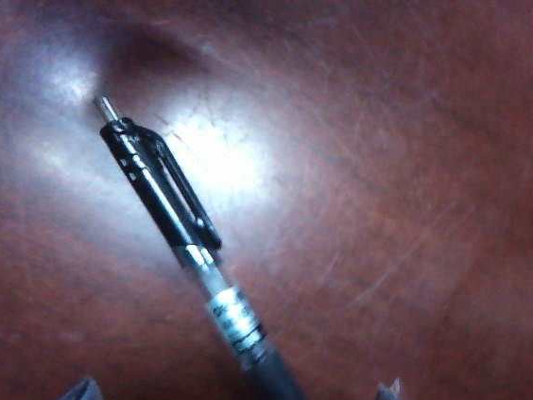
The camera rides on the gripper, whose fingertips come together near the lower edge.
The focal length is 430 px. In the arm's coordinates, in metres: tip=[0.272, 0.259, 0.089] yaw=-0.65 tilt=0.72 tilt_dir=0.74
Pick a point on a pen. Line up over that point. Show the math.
Pen: pixel (146, 160)
Where the gripper would land: (227, 363)
Gap right in the picture ≈ -0.027 m
Gap up in the picture ≈ 0.062 m
Picture right, in the arm's axes = (cos(yaw), sin(yaw)) = (cos(-0.65), sin(-0.65)) = (0.796, -0.605)
Picture up, in the arm's axes = (-sin(yaw), cos(yaw)) = (0.605, 0.796)
Move = gap right * picture right + gap up * picture up = -0.027 * (0.796, -0.605) + 0.062 * (0.605, 0.796) = (0.016, 0.066) m
Target = tip + move = (0.272, 0.259) + (0.016, 0.066) = (0.288, 0.325) m
Distance to move = sqrt(0.016^2 + 0.066^2) = 0.068 m
Lined up before the move (within 0.02 m)? 0.068 >= 0.02, so no
